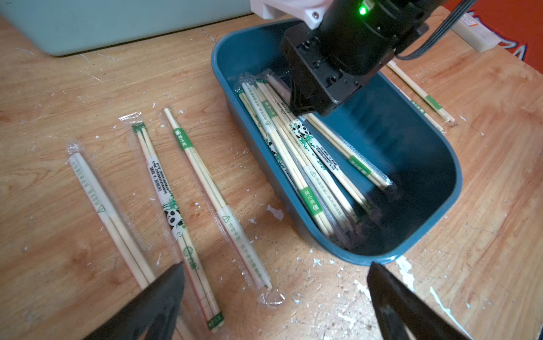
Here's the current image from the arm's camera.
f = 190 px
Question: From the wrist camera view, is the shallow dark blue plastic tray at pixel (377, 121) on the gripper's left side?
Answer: no

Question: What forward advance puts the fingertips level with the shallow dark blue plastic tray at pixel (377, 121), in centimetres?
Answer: 16 cm.

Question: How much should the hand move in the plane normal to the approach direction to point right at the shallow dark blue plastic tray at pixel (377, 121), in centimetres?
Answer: 12 cm to the right, then 3 cm up.

